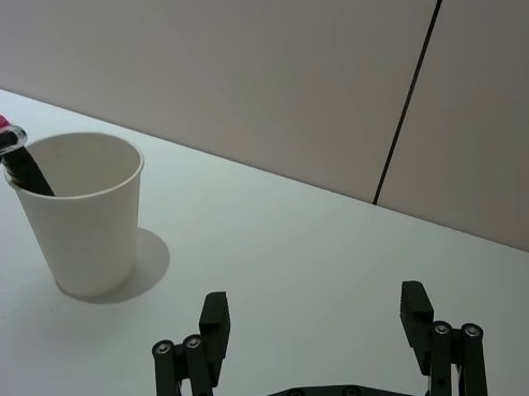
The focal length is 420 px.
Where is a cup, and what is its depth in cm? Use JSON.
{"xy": [85, 226], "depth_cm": 28.8}
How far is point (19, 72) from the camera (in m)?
0.562
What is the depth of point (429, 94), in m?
0.424
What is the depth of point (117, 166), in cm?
33.8
